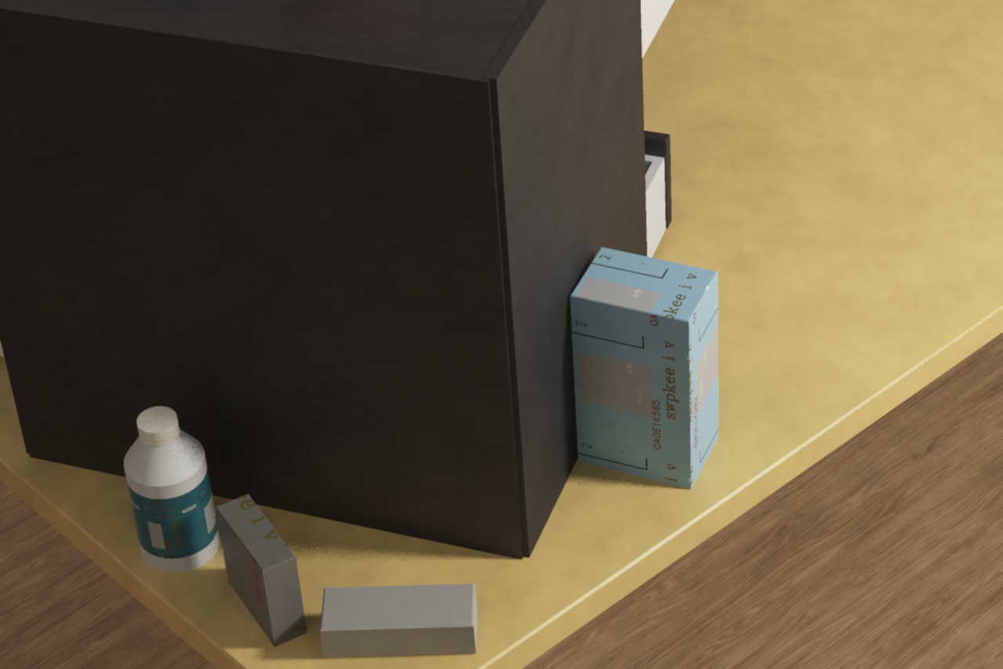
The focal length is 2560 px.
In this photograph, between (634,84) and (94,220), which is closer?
(94,220)

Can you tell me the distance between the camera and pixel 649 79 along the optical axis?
244.2cm

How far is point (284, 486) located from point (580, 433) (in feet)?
0.768

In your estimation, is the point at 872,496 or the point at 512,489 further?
the point at 872,496

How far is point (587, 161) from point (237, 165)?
275mm

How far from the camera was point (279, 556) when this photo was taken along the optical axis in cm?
184.8

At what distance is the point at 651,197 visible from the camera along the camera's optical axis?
2.174 m

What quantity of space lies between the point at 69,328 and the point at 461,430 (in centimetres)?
32.0

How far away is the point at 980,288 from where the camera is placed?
7.111ft

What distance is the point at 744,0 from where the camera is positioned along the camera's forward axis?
100.06 inches

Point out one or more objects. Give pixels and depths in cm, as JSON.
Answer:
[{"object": "block", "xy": [399, 620], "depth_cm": 186.0}, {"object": "box", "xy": [646, 366], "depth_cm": 193.3}]

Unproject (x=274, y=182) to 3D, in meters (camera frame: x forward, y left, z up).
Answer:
(1.791, 0.159, 0.106)

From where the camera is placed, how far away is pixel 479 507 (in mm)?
1924

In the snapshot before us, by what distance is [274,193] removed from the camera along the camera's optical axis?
1.797 m

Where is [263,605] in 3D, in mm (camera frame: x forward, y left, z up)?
(1871, 174, -198)

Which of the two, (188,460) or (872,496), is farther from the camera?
(872,496)

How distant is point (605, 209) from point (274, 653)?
425 millimetres

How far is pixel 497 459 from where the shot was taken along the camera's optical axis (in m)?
1.886
